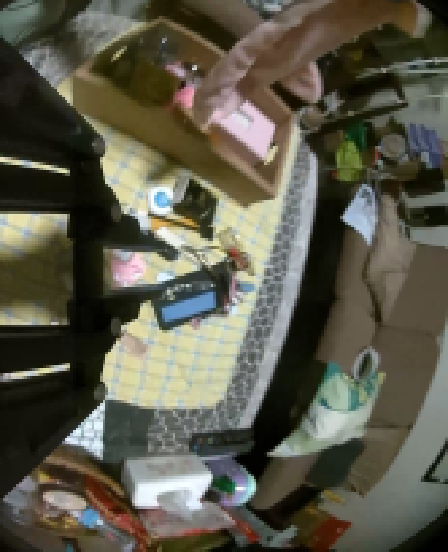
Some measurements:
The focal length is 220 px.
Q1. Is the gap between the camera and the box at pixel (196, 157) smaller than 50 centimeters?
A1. yes

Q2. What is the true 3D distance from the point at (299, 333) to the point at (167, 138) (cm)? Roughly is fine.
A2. ~92 centimeters

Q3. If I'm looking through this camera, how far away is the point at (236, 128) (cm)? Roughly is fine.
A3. ~34 centimeters

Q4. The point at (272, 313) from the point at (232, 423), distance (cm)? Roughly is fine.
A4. ~29 centimeters

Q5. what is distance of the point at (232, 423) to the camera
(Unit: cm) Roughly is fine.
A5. ~45 centimeters

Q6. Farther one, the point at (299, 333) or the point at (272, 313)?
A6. the point at (299, 333)

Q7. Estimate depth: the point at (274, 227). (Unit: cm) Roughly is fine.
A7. ~46 centimeters

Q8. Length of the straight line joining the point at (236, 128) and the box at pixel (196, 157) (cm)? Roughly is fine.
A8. ~12 centimeters

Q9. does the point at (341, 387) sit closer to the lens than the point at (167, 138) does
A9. no

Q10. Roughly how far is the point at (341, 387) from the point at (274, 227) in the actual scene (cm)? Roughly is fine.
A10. ~67 centimeters

